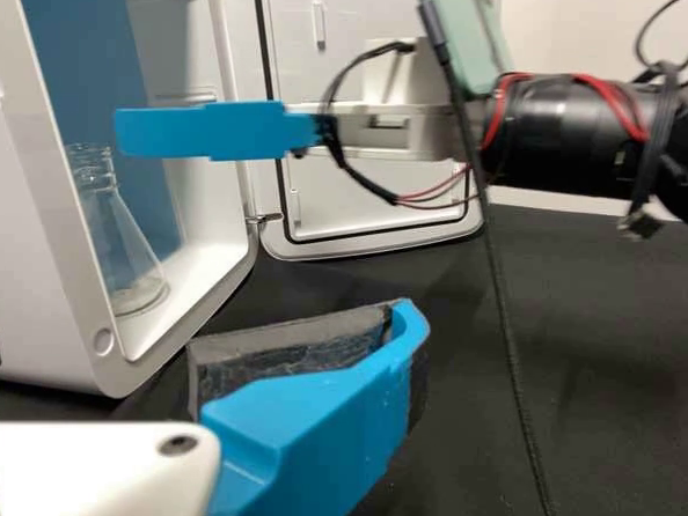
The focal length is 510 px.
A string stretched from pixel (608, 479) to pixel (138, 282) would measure 37.8 cm.
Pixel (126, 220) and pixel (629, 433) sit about 39.8 cm from each other.
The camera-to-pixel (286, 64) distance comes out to 50.4 cm.
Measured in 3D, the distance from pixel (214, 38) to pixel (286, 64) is 6.9 cm.
